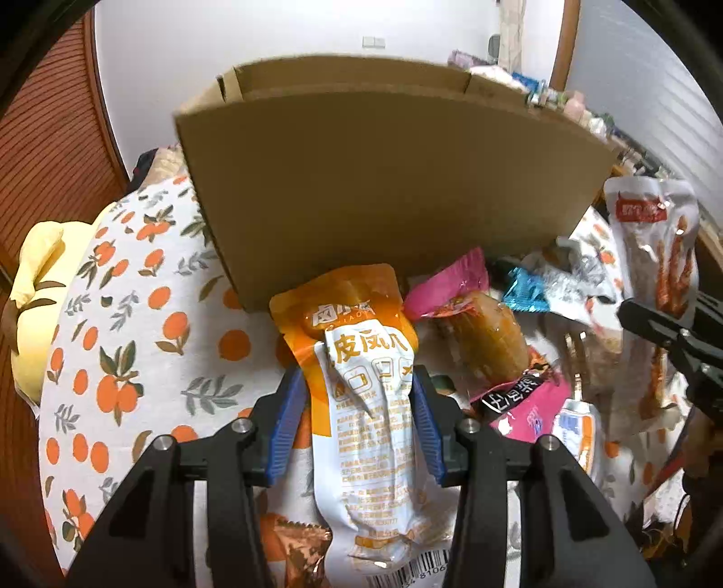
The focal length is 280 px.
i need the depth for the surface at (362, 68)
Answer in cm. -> Approx. 23 cm.
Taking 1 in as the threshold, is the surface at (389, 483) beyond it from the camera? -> Yes.
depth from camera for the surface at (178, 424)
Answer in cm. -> Approx. 12 cm.
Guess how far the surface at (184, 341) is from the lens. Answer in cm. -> Approx. 15 cm.
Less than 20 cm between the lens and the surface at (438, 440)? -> Yes.
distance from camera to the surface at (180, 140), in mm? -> Approx. 70 mm.
